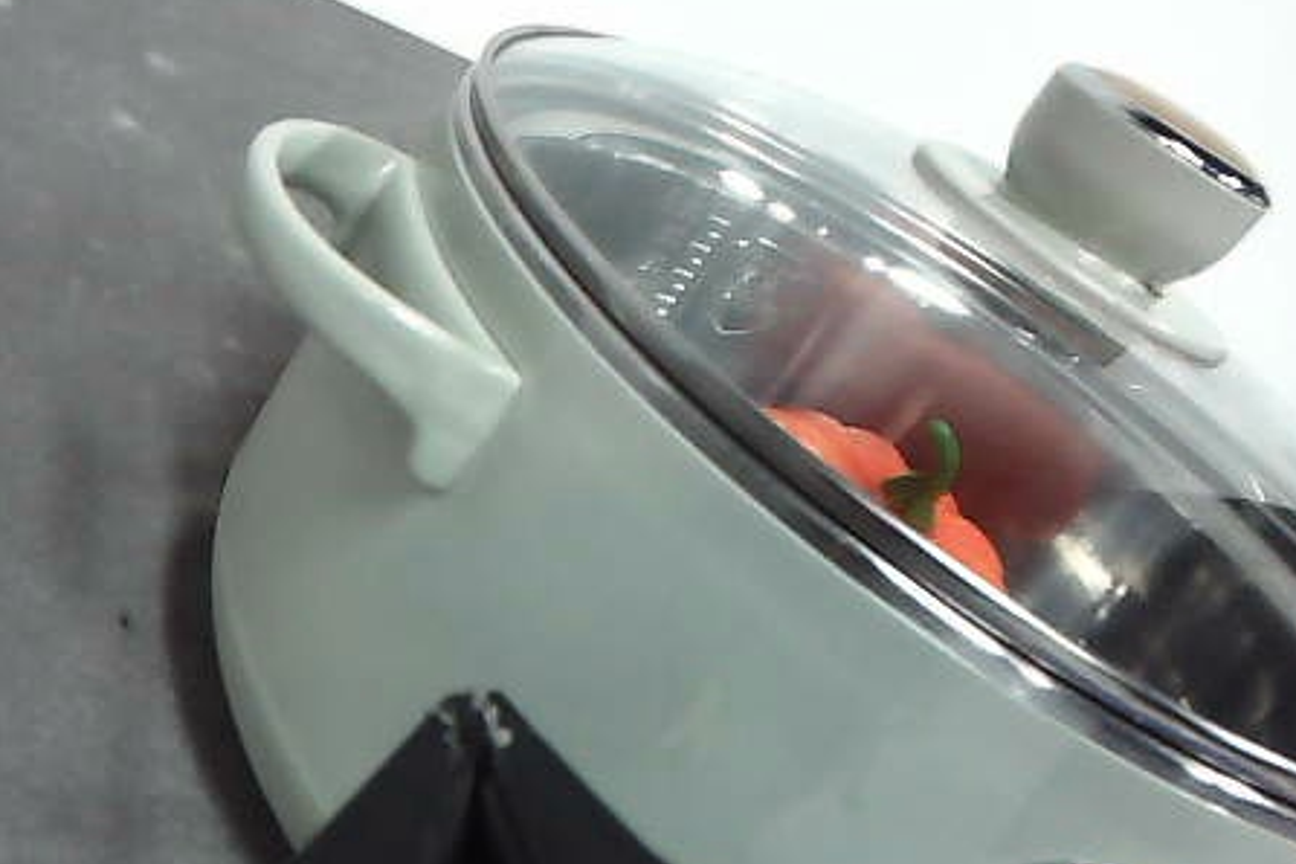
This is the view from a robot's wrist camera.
Can the hand, opened 6 centimeters, get around the round knob at x=1126, y=172? True or false?
true
how long the round knob at x=1126, y=172 is, in cm?
about 4.3 centimeters
